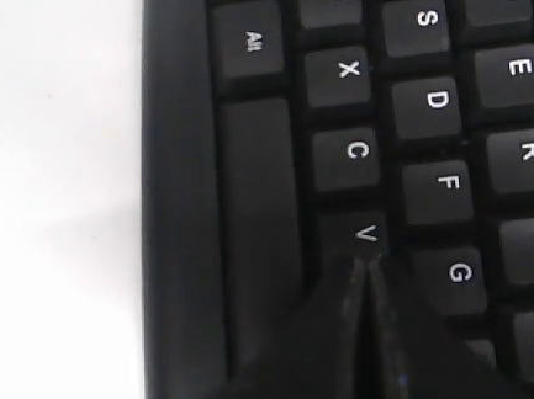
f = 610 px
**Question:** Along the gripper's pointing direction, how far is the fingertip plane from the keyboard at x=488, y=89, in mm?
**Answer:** 30

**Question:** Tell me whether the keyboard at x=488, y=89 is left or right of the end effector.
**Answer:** right

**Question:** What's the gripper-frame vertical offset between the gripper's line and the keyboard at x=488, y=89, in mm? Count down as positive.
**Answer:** -42

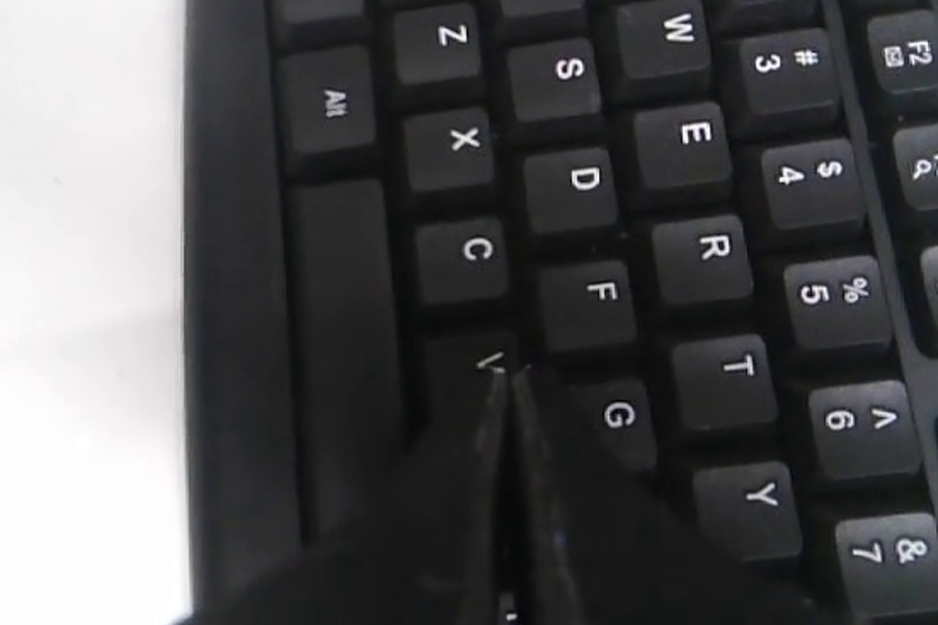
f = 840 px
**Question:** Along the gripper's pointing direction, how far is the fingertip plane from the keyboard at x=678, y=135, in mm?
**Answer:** 34

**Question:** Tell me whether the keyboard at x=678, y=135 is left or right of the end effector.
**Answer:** right

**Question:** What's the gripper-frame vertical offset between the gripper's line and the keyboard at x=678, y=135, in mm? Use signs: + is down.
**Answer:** -41

